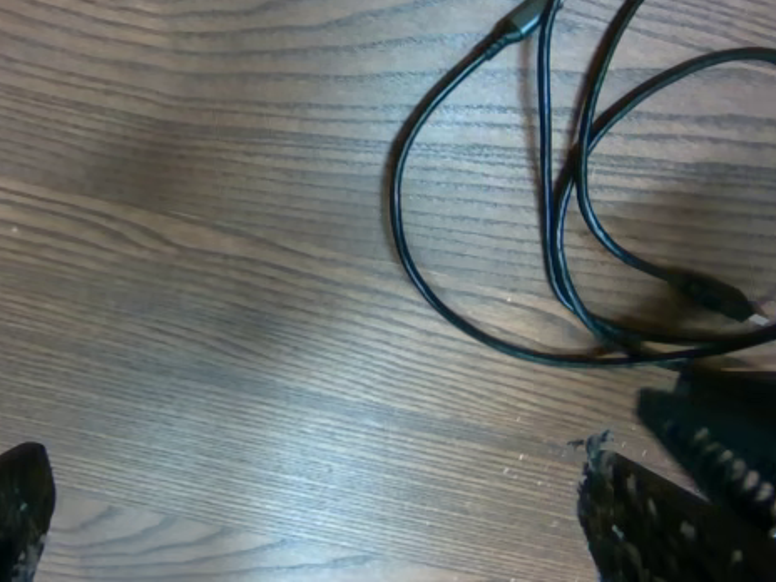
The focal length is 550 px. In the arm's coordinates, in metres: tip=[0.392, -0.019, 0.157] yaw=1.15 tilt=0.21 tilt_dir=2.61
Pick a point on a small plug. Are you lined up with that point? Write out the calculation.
Small plug: pixel (708, 290)
Going straight down, the gripper lands at: (312, 267)
Offset right in the picture: about 0.190 m
Offset up in the picture: about -0.009 m
Picture right, in the arm's axes = (cos(yaw), sin(yaw)) = (cos(1.15), sin(1.15)) = (0.408, 0.913)
Picture up, in the arm's axes = (-sin(yaw), cos(yaw)) = (-0.913, 0.408)
Move = offset right * picture right + offset up * picture up = 0.190 * (0.408, 0.913) + (-0.009) * (-0.913, 0.408) = (0.086, 0.170) m
Target = tip + move = (0.392, -0.019) + (0.086, 0.170) = (0.478, 0.151) m
Distance to move = sqrt(0.086^2 + 0.170^2) = 0.191 m
Lined up (within 0.02 m)? 0.191 >= 0.02, so no
